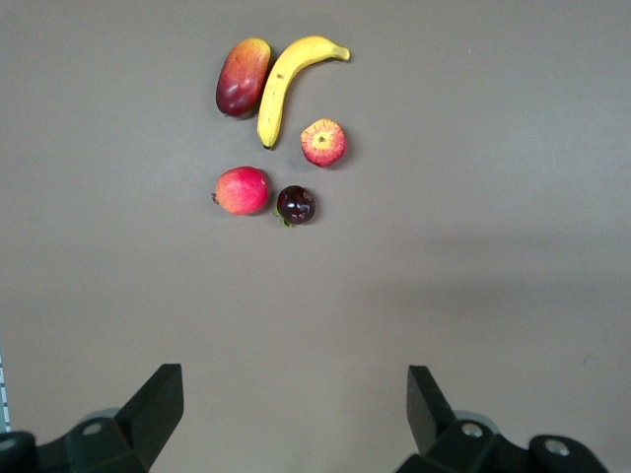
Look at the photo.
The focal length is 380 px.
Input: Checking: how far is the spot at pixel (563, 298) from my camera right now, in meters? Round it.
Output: Approximately 0.61 metres.
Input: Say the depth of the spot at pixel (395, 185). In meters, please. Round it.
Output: Roughly 0.61 metres from the viewpoint.
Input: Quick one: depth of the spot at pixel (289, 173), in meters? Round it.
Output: It's about 0.62 metres away.
